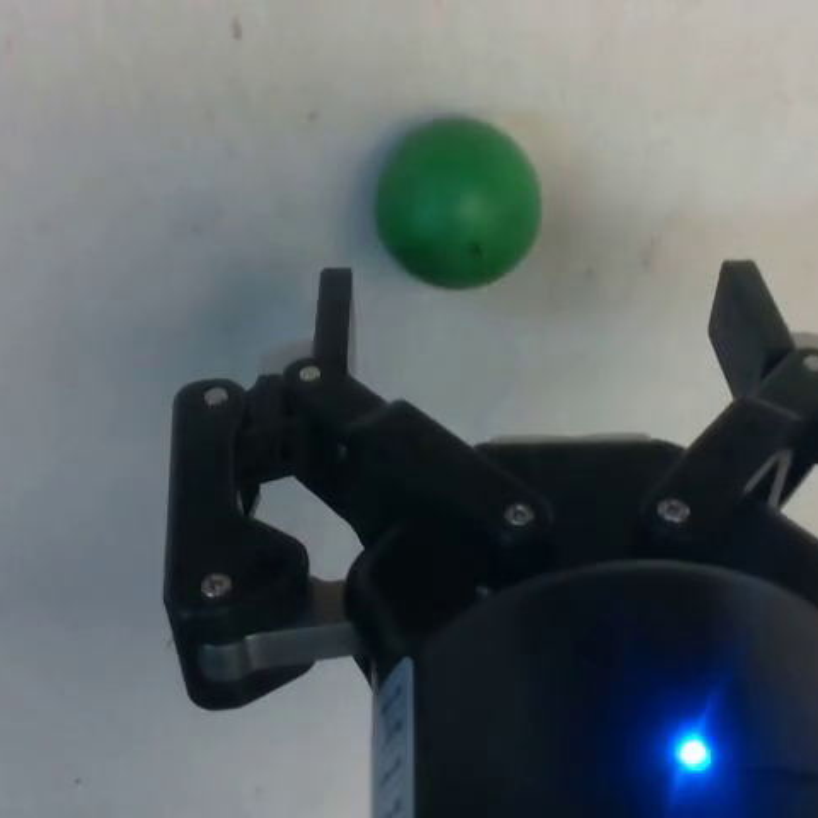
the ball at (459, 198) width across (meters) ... 0.044
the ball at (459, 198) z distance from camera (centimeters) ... 26.7
